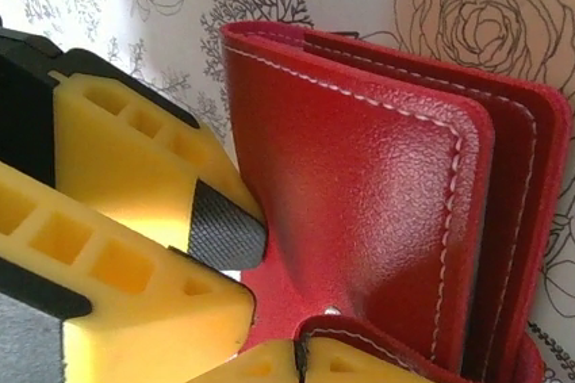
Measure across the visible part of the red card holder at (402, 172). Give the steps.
Actual size ≈ 4.8 cm
Opposite edges: (367, 333), (400, 52)
Apparent size = √((400 - 367)² + (333 - 52)²) = 283 px
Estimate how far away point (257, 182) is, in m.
0.13
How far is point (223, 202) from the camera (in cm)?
13.0
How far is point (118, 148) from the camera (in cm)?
12.7
